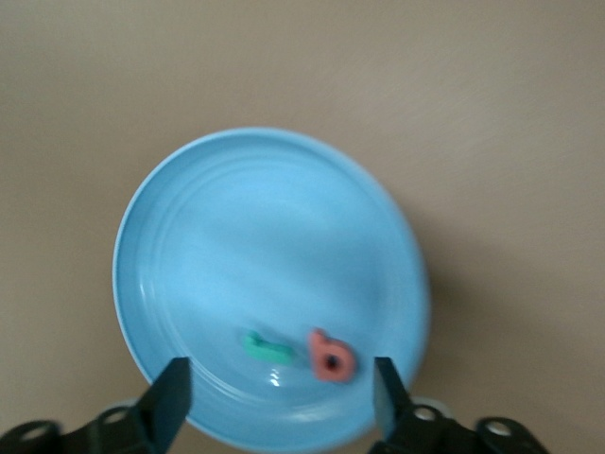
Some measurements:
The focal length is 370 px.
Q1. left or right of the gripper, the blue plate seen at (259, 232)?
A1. left

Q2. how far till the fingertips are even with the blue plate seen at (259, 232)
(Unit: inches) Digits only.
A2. 2.9

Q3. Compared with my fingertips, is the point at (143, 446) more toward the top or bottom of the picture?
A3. bottom

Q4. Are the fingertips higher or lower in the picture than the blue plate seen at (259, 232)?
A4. lower

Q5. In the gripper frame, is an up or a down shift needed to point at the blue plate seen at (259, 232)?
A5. up

